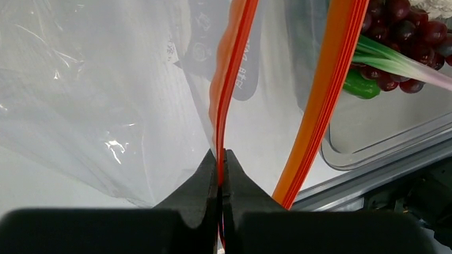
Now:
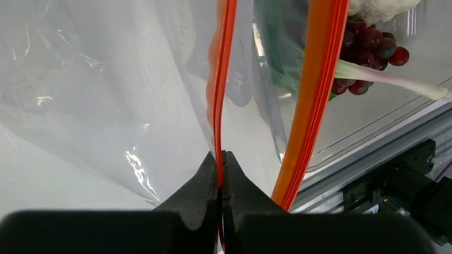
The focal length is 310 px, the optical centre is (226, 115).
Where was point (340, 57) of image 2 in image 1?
[395, 50]
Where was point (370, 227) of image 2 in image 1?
on the gripper
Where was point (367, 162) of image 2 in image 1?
[394, 170]
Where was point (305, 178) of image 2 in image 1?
[329, 179]
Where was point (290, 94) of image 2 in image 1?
hidden
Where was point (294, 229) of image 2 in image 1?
on the gripper
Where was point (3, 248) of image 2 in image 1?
on the gripper
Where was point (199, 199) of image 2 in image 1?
on the gripper
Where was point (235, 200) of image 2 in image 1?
on the gripper
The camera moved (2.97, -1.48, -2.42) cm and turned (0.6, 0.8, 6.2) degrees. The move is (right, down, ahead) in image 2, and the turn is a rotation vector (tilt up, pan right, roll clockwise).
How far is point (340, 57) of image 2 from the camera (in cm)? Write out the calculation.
Same point in image 1: (395, 50)
Lens distortion: small
Corrected for the turn = (395, 50) rotated by (-0.6, -0.8, -6.2) degrees = (381, 36)
Parallax in x = 381 - 340 = 41 px
Pixels from centre = 381 - 226 = 155 px
Depth = (focal length · move right - pixels from centre · move ahead) / parallax = (310 · 2.97 - 155 · (-2.42)) / 41 = (920.7 - (-375.1)) / 41 = 1295.8 / 41 = 31.6 cm
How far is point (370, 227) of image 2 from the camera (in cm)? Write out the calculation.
Same point in image 1: it moves with the camera, so can't triangulate
Estimated depth ≈ 3.2 cm
